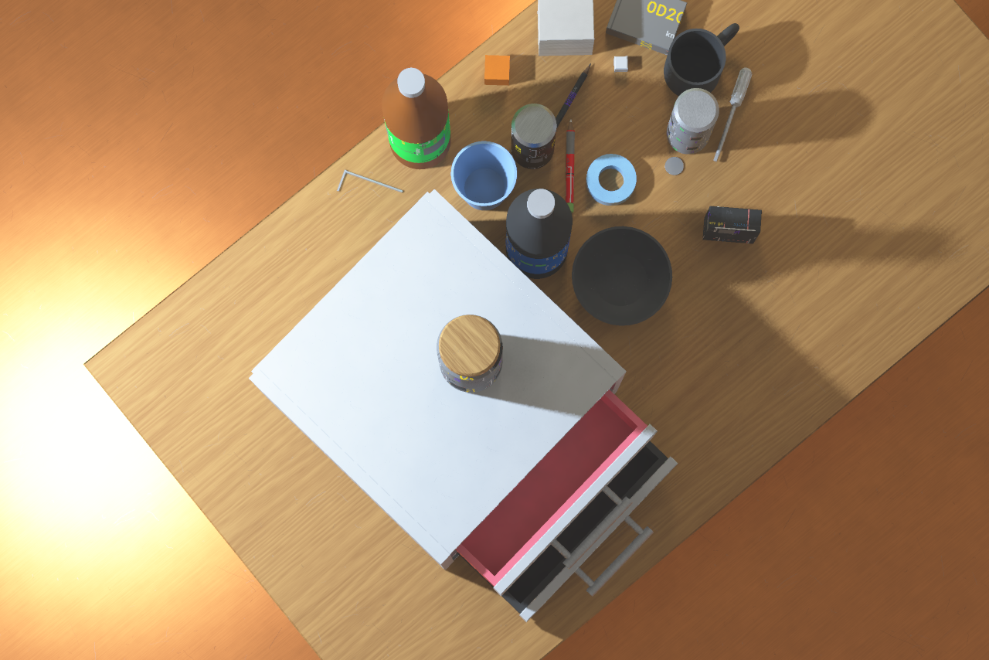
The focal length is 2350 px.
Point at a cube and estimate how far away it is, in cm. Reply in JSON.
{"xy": [497, 69], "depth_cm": 287.0}
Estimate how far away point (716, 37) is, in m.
2.827
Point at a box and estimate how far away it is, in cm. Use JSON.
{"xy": [647, 22], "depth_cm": 288.0}
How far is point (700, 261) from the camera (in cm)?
286.8
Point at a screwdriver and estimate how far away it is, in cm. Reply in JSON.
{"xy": [735, 103], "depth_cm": 288.1}
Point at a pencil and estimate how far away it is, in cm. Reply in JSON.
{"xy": [572, 96], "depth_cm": 288.8}
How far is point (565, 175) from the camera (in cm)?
287.6
